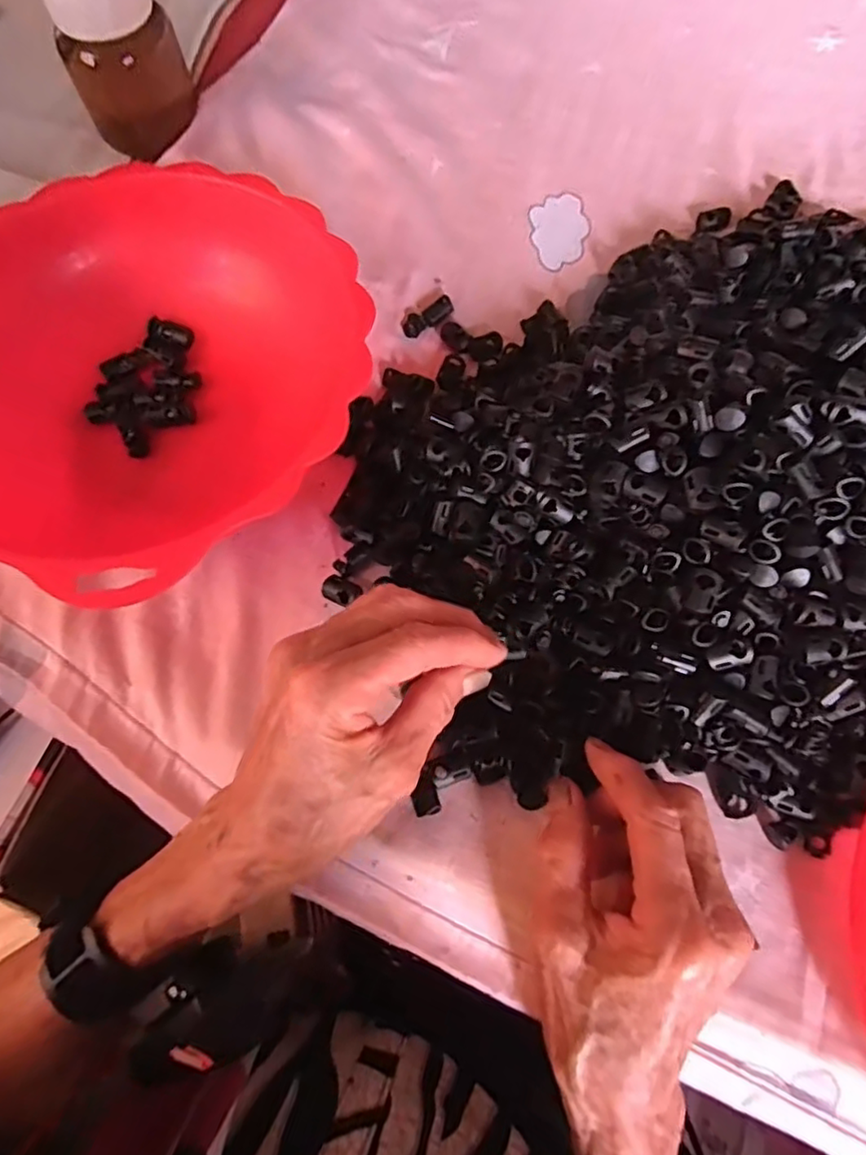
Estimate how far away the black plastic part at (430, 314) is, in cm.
40.2
